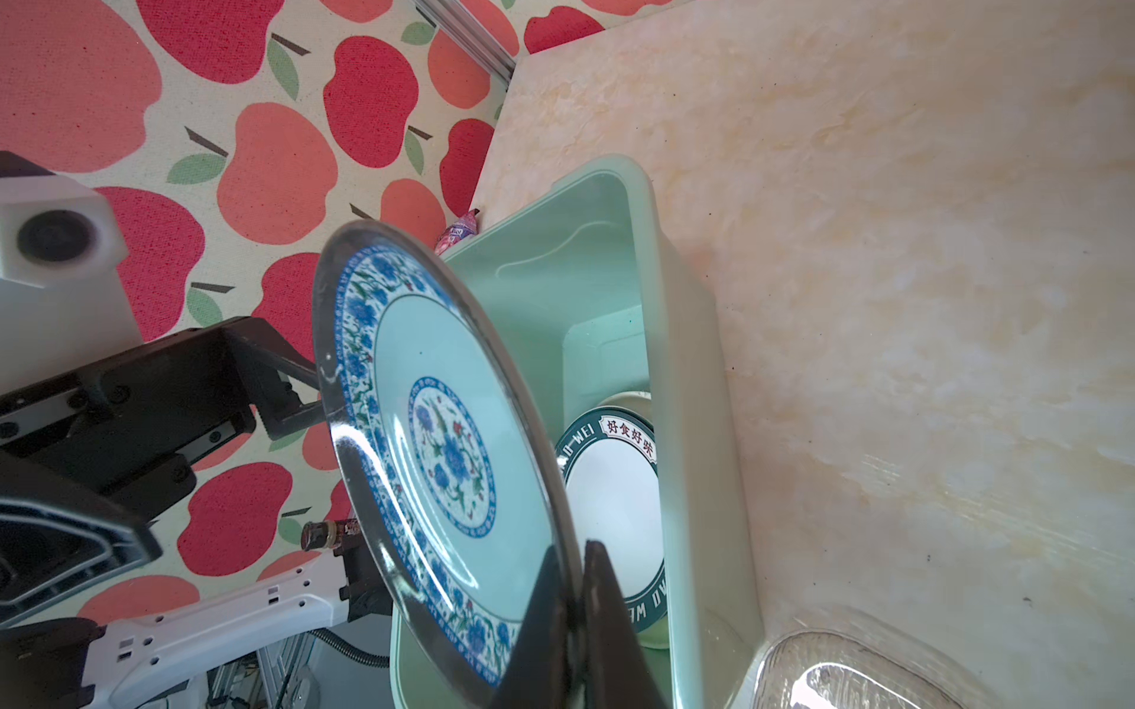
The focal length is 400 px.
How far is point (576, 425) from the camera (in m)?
0.420
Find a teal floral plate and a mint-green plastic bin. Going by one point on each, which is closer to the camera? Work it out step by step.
Teal floral plate: at (447, 456), depth ≈ 14.8 cm
Mint-green plastic bin: at (600, 311), depth ≈ 47.9 cm
Compare the depths: 14.8 < 47.9
Closer to the camera: teal floral plate
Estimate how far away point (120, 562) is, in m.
0.140
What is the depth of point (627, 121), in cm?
53.8
